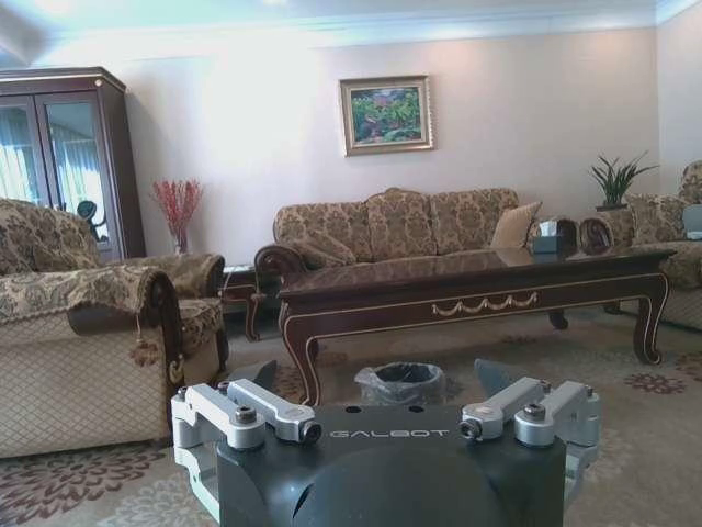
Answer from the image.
Is the table at (472,288) less than 1 m away from where the picture was taken? Answer yes or no. Don't guess: give "none" if it isn't shown. Answer: No.
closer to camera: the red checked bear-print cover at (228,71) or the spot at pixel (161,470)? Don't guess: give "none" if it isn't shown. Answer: none
Which is at a greater distance from the camera, the spot at pixel (270,114) or the spot at pixel (604,355)? Answer: spot at pixel (270,114)
